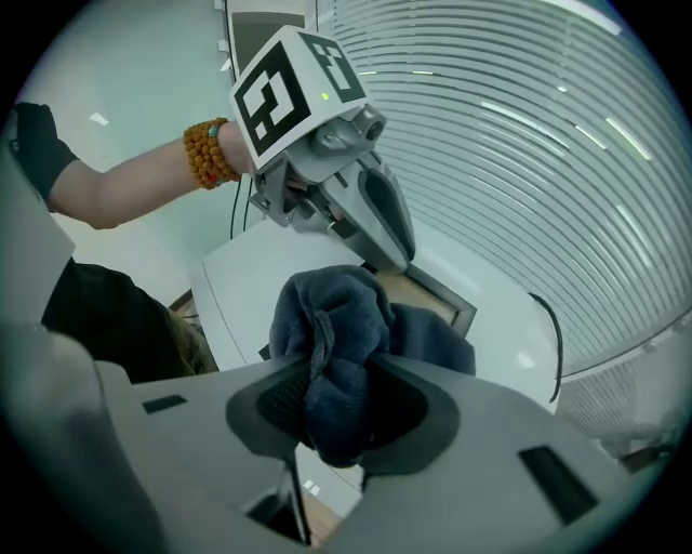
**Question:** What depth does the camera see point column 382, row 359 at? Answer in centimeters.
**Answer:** 8.9 cm

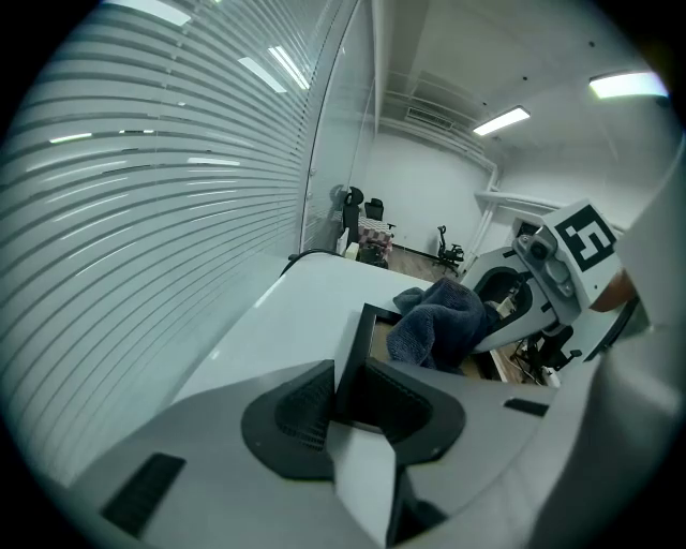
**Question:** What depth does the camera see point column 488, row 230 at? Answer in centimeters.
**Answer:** 283.0 cm

